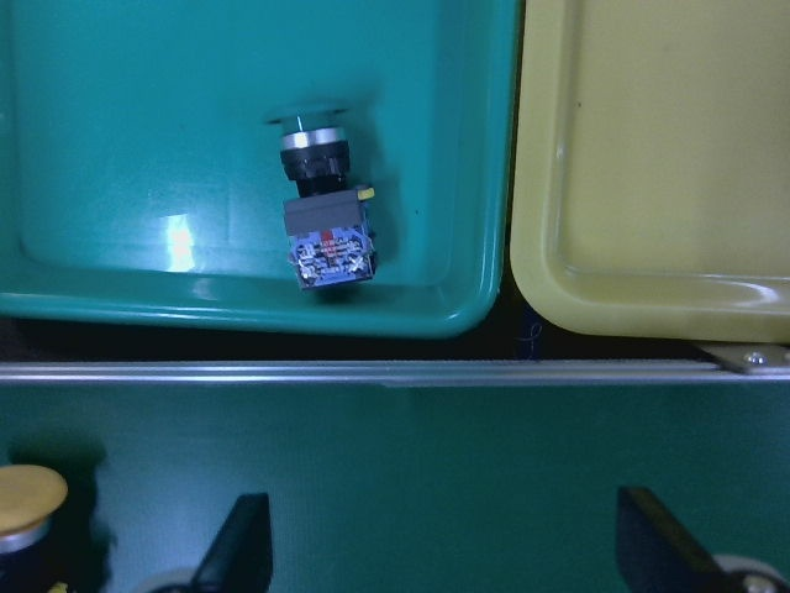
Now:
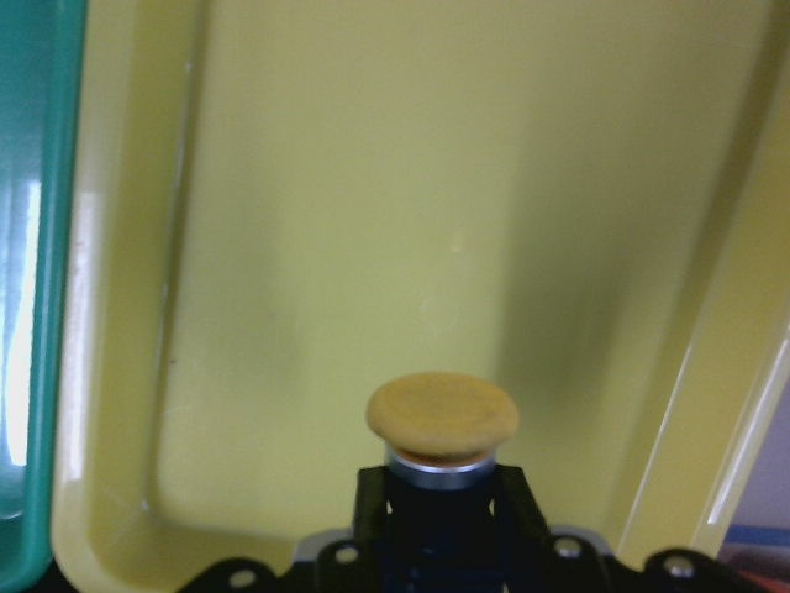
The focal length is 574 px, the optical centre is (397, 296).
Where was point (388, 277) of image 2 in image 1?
out of view
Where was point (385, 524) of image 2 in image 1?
on the gripper
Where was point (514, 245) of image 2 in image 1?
out of view
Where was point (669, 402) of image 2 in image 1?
out of view
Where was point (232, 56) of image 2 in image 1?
out of view
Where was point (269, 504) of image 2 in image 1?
[715, 211]
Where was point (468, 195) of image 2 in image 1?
out of view
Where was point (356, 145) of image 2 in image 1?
out of view
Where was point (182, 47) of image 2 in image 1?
out of view
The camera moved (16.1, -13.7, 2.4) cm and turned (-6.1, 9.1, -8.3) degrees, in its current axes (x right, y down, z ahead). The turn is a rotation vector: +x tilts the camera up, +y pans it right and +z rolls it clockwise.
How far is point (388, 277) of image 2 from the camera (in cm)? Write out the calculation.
Same point in image 1: out of view, so can't triangulate
Estimated depth ≈ 22.3 cm
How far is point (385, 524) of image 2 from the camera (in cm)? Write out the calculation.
Same point in image 1: it moves with the camera, so can't triangulate
Estimated depth ≈ 12.9 cm
